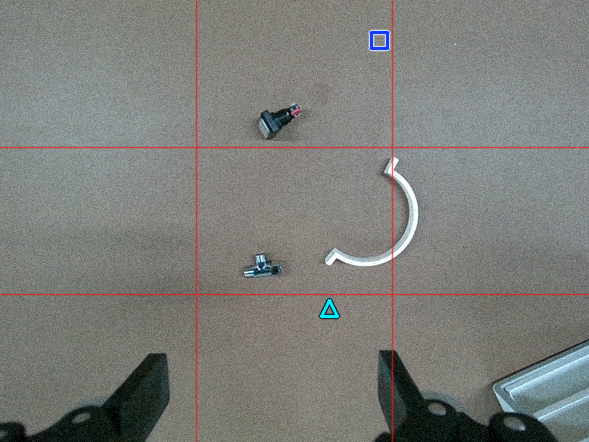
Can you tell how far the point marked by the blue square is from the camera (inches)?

20.9 inches

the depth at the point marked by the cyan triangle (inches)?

23.2 inches

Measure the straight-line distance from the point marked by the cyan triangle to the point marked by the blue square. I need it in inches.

16.7 inches

